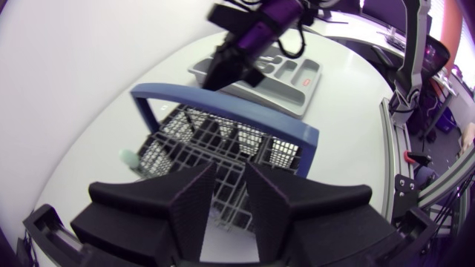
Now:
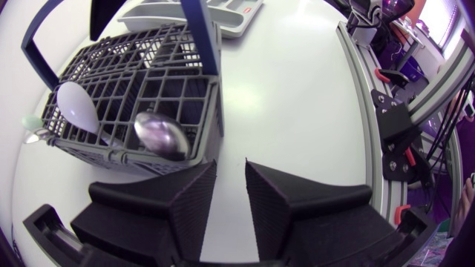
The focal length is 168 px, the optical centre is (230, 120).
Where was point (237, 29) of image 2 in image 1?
[299, 111]
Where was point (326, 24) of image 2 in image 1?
[372, 97]
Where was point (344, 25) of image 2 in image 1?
[386, 102]
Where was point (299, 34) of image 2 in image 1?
[348, 113]
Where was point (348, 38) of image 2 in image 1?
[388, 118]
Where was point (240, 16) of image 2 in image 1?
[302, 94]
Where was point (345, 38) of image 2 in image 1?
[385, 117]
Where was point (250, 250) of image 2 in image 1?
out of view
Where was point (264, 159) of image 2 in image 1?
hidden
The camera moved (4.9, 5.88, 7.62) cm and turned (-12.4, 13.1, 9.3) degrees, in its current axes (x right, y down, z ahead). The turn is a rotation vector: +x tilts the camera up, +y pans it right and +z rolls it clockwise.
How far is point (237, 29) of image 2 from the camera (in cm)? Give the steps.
Same point in image 1: (299, 111)
Lens distortion: too large to triangulate
Depth by eye ~ 29.4 cm
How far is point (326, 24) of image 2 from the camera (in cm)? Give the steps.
Same point in image 1: (372, 97)
Lens distortion: too large to triangulate
Depth by eye ~ 39.5 cm
